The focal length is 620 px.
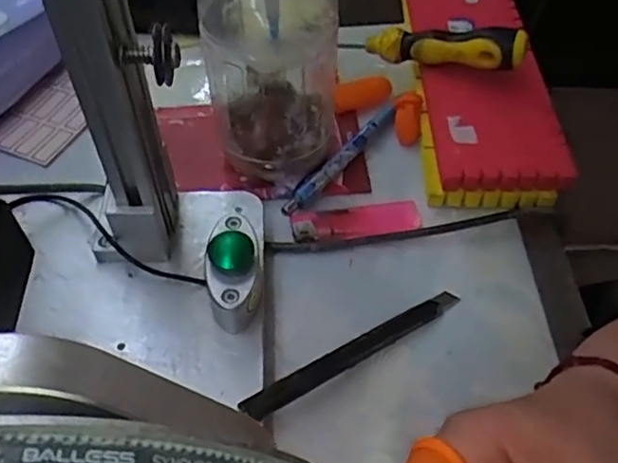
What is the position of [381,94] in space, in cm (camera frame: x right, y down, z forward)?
(5.3, -10.1, 46.2)

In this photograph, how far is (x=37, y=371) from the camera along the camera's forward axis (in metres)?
0.102

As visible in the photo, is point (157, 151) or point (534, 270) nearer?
point (157, 151)

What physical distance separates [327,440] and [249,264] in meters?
0.094

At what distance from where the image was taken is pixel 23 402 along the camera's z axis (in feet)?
0.324

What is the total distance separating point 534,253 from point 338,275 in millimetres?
121

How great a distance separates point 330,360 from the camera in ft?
1.027

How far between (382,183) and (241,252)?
131 mm

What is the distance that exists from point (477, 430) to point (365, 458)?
0.101 metres

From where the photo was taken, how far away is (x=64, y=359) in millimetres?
106

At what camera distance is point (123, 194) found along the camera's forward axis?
1.017ft

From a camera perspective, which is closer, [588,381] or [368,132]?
[588,381]

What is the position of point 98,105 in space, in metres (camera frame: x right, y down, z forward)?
(-0.090, -0.054, 0.265)

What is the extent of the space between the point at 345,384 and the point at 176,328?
91 millimetres

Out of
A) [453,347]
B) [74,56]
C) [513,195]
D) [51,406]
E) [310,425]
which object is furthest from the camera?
[513,195]

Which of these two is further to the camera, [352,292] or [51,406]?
[352,292]

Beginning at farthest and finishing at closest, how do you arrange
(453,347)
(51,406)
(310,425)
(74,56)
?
(453,347) → (310,425) → (74,56) → (51,406)

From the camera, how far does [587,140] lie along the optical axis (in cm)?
123.5

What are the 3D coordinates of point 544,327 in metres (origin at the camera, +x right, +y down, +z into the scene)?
(0.131, 0.053, 0.346)

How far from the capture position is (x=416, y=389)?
326 mm

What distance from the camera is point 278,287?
0.360 m

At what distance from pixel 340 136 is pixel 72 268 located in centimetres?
19.7

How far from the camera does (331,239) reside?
375 millimetres
